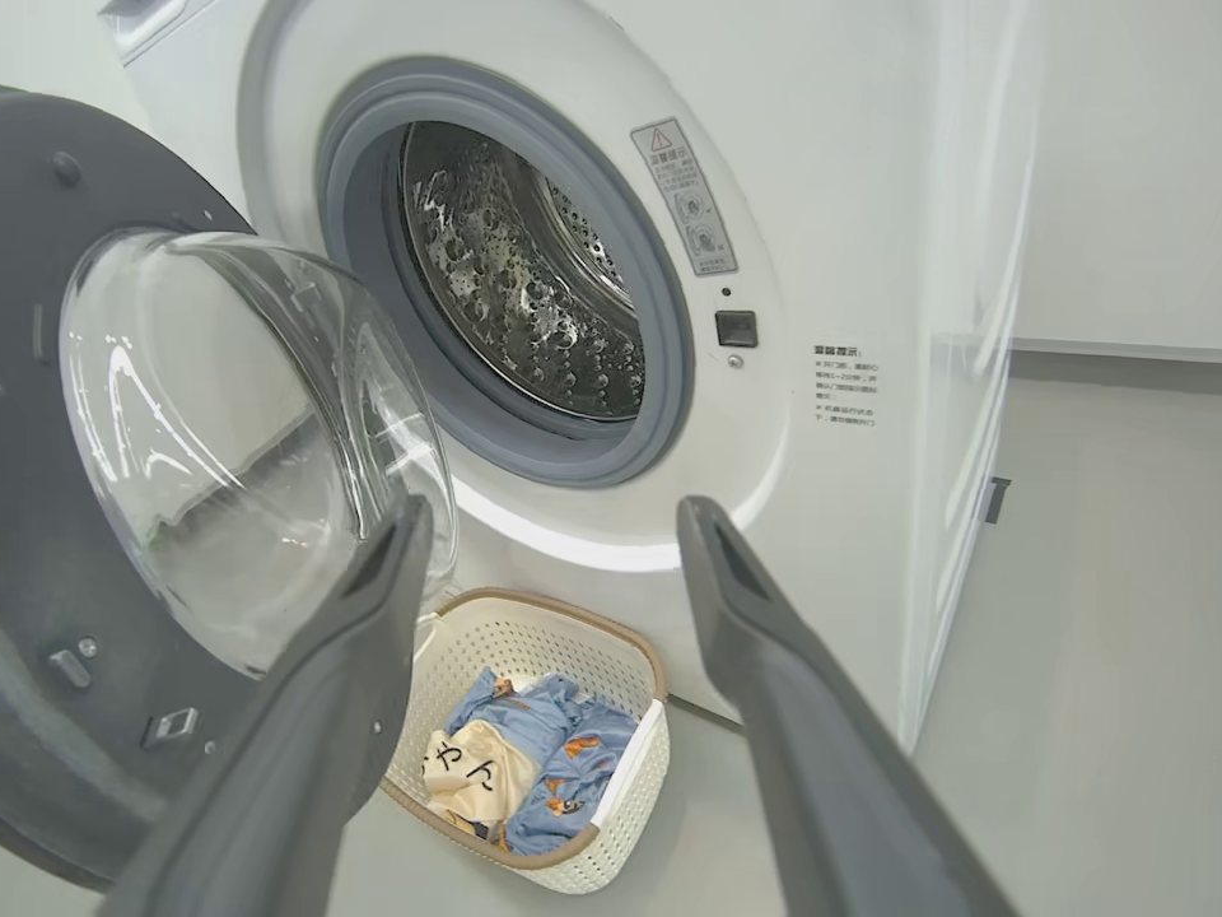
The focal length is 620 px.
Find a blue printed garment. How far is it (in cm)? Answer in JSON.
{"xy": [533, 715], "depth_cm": 66.6}
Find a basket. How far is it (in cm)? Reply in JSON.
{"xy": [511, 632], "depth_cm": 73.4}
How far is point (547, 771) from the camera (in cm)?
62.3
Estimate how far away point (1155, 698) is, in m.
0.541
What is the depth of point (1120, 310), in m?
0.747
